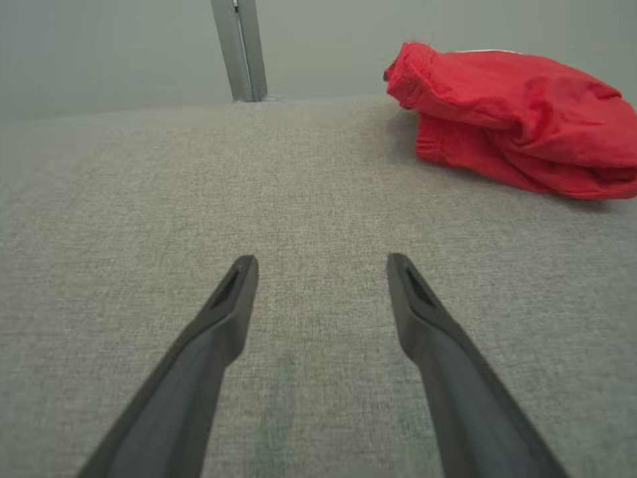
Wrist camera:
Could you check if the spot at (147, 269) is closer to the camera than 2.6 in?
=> no
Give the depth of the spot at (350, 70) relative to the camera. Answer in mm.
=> It's 601 mm away.
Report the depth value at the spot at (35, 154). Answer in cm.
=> It's 25.4 cm away.
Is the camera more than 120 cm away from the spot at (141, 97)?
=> no
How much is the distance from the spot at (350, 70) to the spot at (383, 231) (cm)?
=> Just about 52.5 cm.
